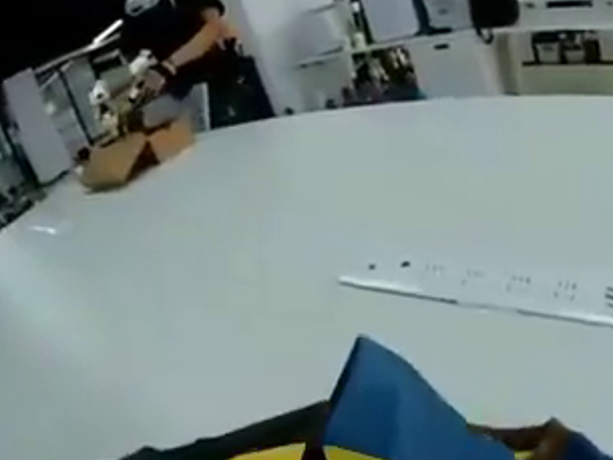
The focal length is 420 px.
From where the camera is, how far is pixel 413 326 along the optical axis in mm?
345

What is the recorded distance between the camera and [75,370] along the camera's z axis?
1.437 feet

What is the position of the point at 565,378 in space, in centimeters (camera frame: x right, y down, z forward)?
(18.2, 10.3, 24.5)

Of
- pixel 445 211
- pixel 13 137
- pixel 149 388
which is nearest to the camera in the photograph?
pixel 149 388

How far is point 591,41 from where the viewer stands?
3234 millimetres

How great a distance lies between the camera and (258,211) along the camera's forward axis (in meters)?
0.653

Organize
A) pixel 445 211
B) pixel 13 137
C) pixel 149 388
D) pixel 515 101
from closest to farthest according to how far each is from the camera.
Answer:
pixel 149 388 → pixel 445 211 → pixel 515 101 → pixel 13 137

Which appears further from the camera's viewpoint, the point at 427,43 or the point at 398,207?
the point at 427,43

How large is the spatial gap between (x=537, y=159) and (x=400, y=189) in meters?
0.201

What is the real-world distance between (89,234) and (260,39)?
213.3cm

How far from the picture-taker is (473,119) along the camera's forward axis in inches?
28.54

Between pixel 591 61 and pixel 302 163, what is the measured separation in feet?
13.526

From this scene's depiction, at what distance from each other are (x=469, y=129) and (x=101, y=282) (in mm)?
667

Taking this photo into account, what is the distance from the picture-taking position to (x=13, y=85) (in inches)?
183.97

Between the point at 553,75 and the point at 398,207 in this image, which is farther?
the point at 553,75

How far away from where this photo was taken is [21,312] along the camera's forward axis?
2.094ft

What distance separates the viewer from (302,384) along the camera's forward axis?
32.8cm

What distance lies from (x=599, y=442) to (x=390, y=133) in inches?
26.27

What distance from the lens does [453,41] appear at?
1.914m

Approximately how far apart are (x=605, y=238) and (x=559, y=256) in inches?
2.35

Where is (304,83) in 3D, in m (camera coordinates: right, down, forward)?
(-0.014, -1.030, 2.862)

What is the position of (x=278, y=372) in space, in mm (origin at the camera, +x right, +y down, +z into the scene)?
(-24, 122, 348)

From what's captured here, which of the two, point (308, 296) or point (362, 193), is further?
point (362, 193)
